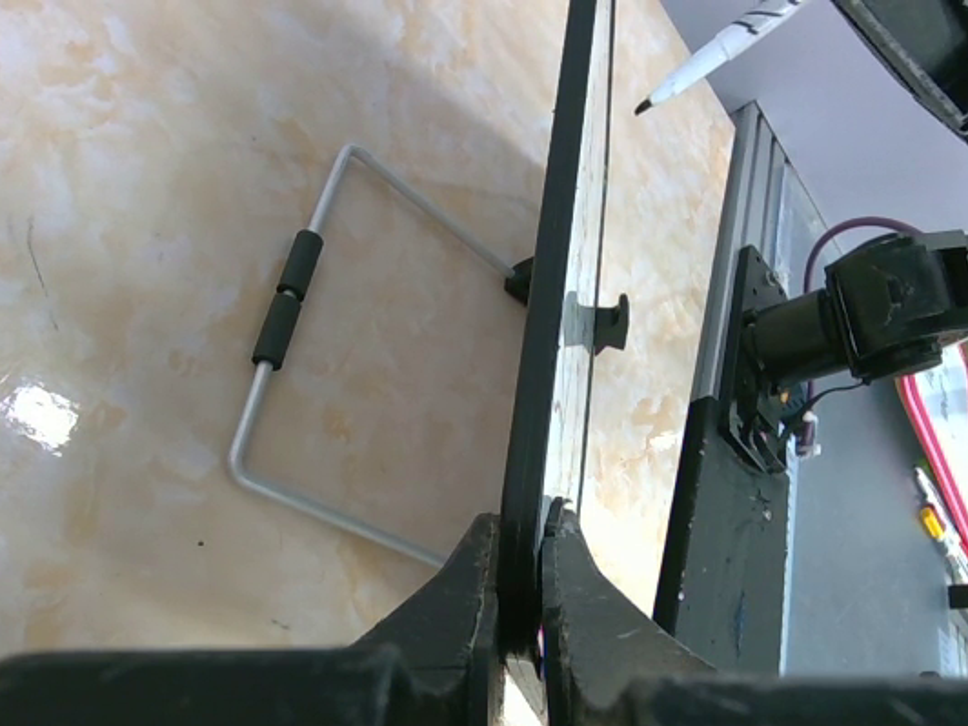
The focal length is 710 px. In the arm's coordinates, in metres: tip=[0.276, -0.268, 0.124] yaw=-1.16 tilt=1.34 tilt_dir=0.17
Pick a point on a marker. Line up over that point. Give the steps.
Marker: at (736, 37)
Where the gripper would land: (272, 589)
Gap right in the picture ≈ 0.076 m
Gap up in the picture ≈ 0.183 m
Picture right, in the arm's axes = (cos(yaw), sin(yaw)) = (cos(-1.16), sin(-1.16)) = (0.399, -0.917)
Picture up, in the arm's axes = (-sin(yaw), cos(yaw)) = (0.917, 0.399)
Move = gap right × picture right + gap up × picture up = 0.076 × (0.399, -0.917) + 0.183 × (0.917, 0.399) = (0.198, 0.003) m
New position = tip + move = (0.276, -0.268) + (0.198, 0.003) = (0.474, -0.265) m
Distance to move = √(0.198² + 0.003²) = 0.198 m
Lined up before moving (within 0.02 m)? 0.198 ≥ 0.02, so no
